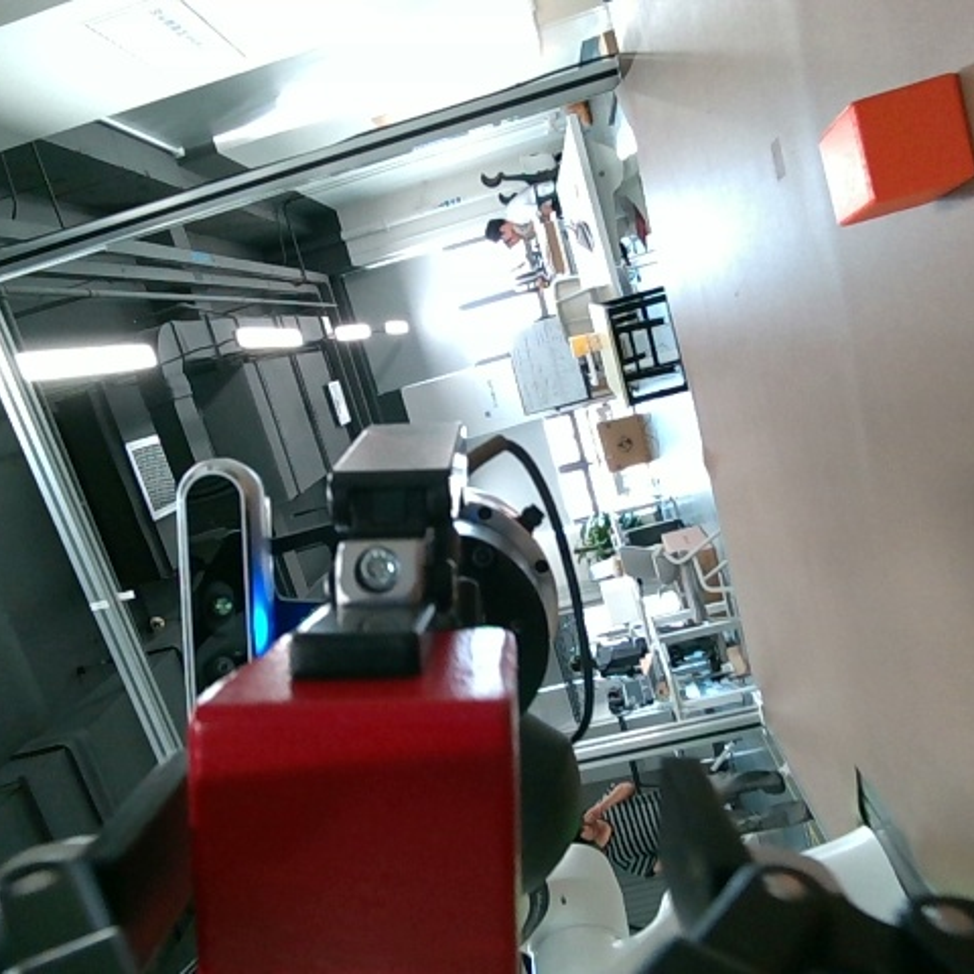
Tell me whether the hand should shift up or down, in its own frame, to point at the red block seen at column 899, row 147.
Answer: up
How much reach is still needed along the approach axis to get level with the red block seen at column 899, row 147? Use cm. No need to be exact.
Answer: 22
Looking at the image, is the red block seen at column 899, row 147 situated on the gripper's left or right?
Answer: right
